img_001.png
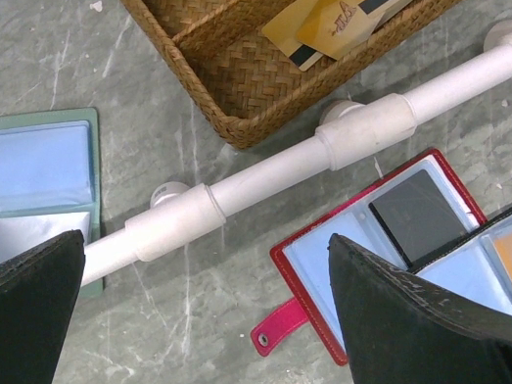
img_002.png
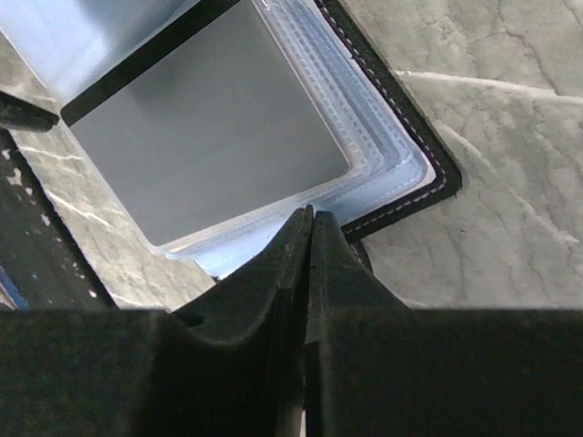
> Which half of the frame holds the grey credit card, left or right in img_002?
Left
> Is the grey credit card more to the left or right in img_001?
Right
